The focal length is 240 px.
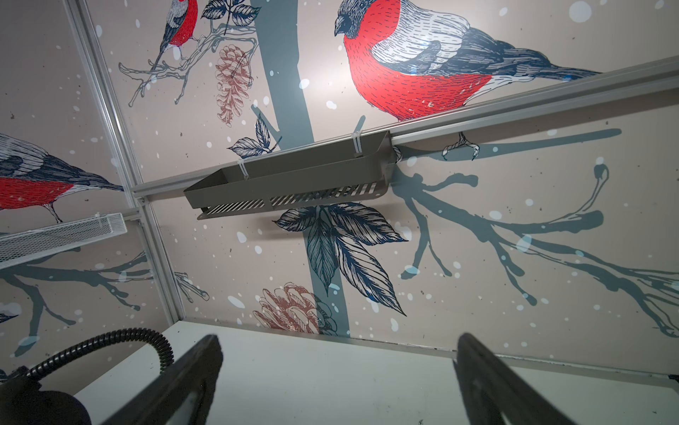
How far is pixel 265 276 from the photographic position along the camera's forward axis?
2.192 feet

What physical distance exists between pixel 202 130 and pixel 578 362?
932 mm

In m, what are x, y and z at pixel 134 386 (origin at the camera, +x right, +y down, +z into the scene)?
(-0.468, 0.381, 0.543)

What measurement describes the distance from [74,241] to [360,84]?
77.4cm

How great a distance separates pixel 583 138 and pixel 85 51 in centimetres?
116.7

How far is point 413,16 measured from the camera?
1.336ft

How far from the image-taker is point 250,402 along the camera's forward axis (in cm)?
45.1

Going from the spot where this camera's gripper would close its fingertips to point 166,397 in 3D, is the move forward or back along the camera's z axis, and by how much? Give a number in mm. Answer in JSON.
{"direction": "back", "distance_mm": 29}

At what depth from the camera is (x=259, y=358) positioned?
0.55 metres

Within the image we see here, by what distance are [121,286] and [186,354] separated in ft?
2.91

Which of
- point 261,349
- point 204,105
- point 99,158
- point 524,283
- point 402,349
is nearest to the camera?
point 524,283

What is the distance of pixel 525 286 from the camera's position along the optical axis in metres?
0.43

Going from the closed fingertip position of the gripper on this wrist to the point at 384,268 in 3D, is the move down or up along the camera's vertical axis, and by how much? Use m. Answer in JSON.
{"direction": "down", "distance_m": 0.073}

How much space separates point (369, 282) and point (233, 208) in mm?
329

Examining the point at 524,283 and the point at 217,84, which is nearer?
the point at 524,283

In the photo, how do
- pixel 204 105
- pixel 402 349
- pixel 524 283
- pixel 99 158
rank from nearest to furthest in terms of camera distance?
pixel 524 283
pixel 402 349
pixel 204 105
pixel 99 158

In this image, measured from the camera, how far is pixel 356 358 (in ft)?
1.65

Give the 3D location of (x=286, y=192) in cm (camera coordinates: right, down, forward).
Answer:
(-8.3, -2.4, 38.4)

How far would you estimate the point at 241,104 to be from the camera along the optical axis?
1.898 feet

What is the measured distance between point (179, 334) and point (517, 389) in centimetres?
87.6

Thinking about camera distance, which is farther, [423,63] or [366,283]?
[366,283]

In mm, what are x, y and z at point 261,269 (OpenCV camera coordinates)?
(-217, 160, 669)

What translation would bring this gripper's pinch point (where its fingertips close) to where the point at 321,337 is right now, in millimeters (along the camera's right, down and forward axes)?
(-42, 253, 506)

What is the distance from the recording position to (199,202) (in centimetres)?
46.2

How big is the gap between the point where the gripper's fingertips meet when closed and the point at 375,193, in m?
0.27

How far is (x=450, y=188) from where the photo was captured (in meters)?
0.45

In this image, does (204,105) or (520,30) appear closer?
(520,30)
